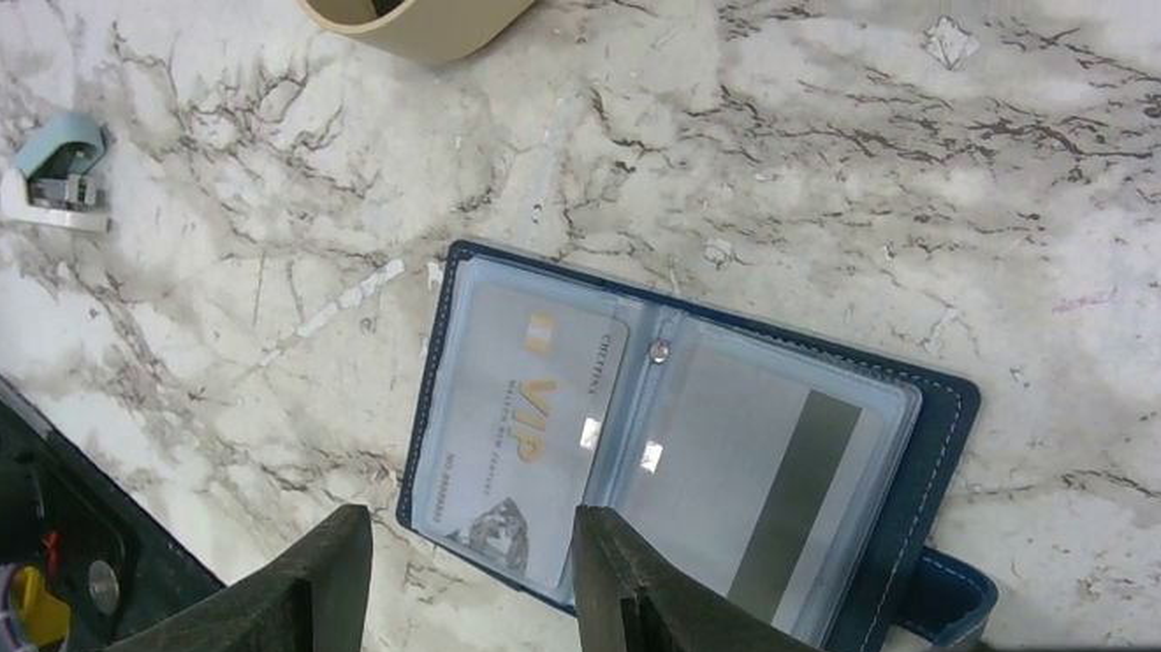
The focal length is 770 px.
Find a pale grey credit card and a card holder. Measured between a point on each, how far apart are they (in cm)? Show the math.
Pale grey credit card: at (537, 347), depth ≈ 23.1 cm
Card holder: at (625, 399), depth ≈ 21.7 cm
Difference in the image plane ≈ 2.9 cm
Depth difference = 23.1 - 21.7 = 1.4 cm
Total distance = √(difference in the image plane² + depth difference²) = √(2.9² + 1.4²) = 3.2 cm
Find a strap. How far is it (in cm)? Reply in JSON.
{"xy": [950, 596], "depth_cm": 17.9}
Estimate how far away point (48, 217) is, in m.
0.368
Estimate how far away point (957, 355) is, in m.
0.176
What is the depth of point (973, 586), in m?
0.176
